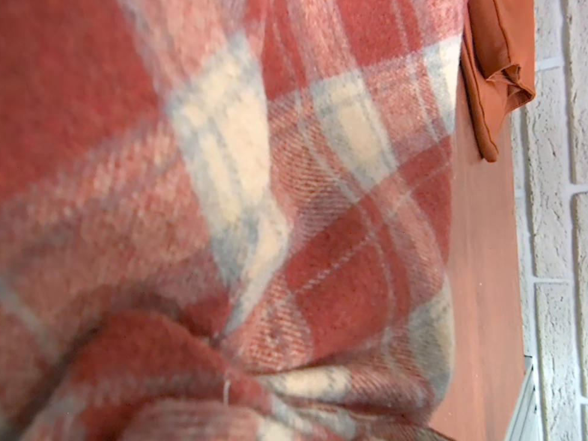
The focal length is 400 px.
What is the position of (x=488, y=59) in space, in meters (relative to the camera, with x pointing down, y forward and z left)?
(-0.128, 0.369, -0.162)

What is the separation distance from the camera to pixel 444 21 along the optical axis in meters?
0.230

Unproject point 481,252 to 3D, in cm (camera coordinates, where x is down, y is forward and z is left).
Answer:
(2.8, 38.9, -16.7)

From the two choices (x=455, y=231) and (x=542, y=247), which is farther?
(x=542, y=247)

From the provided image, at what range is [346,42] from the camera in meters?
0.168

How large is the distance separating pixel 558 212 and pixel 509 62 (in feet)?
0.885

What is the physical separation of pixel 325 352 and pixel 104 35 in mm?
105

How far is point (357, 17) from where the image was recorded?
17.5 centimetres

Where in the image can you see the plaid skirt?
(116, 115)

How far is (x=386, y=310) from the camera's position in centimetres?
15.5

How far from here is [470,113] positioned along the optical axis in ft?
1.214

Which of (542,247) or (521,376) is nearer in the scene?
(521,376)

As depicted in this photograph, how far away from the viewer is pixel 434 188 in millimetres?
199

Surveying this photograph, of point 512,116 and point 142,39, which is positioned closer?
point 142,39

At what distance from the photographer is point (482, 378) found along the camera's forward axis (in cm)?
37.3

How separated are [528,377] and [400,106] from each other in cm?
51.4

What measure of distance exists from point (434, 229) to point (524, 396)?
1.460 ft

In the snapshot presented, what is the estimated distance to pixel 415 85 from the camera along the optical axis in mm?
203
